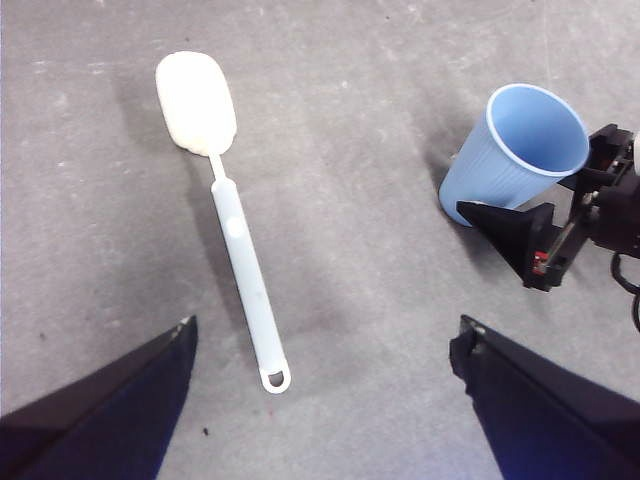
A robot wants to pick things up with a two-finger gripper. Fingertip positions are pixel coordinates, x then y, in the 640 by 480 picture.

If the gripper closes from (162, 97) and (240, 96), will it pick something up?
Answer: No

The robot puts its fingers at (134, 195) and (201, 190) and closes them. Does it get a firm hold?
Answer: No

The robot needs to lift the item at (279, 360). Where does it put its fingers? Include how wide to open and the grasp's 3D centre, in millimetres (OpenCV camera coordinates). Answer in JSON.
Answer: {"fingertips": [[183, 179], [252, 173]], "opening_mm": 55, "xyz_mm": [-89, -53, 371]}

